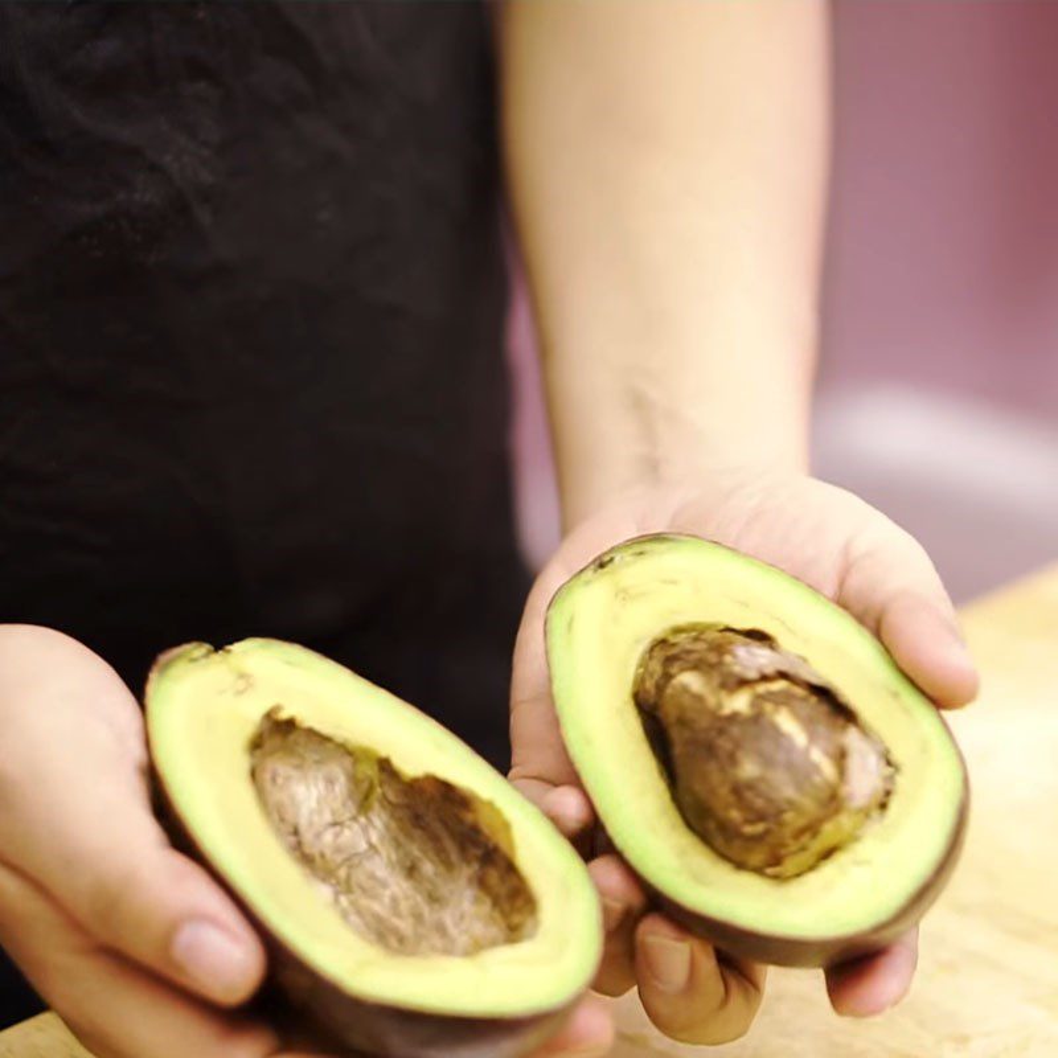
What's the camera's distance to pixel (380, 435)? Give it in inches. 29.9 inches.
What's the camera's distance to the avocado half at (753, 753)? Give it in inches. 21.7 inches.
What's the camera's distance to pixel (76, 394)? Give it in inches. 26.8 inches.
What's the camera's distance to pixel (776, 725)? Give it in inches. 21.8 inches.
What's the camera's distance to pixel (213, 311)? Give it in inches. 27.6 inches.
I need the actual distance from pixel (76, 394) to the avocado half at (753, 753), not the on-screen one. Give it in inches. Around 9.2 inches.
